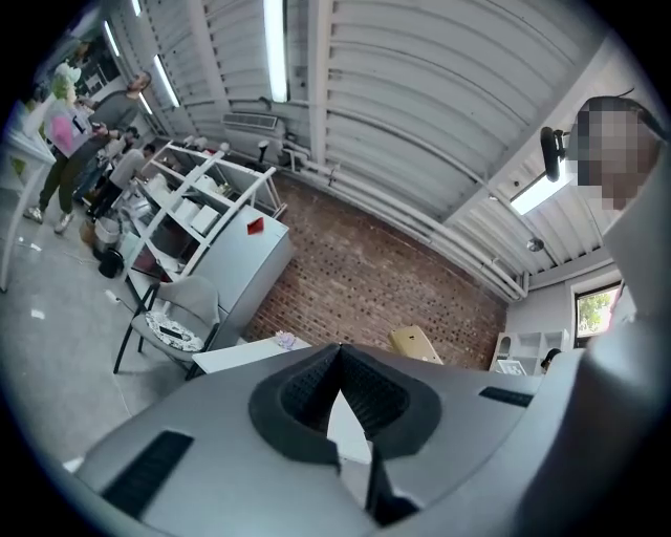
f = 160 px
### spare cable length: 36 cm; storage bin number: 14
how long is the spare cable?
the spare cable is 36 cm long.

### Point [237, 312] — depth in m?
1.24m

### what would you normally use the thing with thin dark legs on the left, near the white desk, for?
it's a chair, so it's normally used for sitting on.

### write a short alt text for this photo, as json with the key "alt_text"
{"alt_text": "fisheye view from a gripper in a workshop with a brick wall, a white ribbed ceiling and people standing at the left"}

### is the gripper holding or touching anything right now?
nothing that i can see

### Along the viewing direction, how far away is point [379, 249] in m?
2.11m

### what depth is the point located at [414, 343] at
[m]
0.29m

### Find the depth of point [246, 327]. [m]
1.65m

